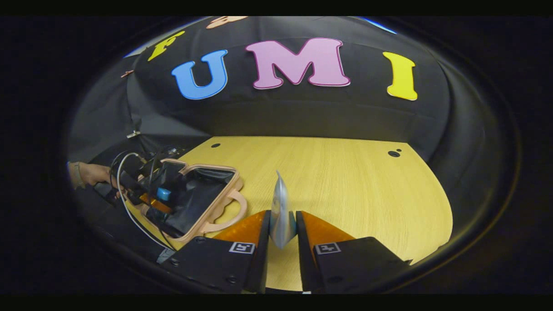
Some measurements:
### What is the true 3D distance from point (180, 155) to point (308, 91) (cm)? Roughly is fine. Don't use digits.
seventy-nine centimetres

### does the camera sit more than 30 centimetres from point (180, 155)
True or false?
true

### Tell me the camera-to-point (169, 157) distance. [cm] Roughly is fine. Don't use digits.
sixty-three centimetres

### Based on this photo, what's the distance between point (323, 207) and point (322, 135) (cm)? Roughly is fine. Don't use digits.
forty-two centimetres

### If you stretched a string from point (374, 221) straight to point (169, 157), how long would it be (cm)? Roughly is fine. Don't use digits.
one hundred centimetres

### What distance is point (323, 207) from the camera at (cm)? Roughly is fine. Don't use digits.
twenty-nine centimetres

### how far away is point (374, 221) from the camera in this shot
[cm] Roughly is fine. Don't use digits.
twenty-one centimetres

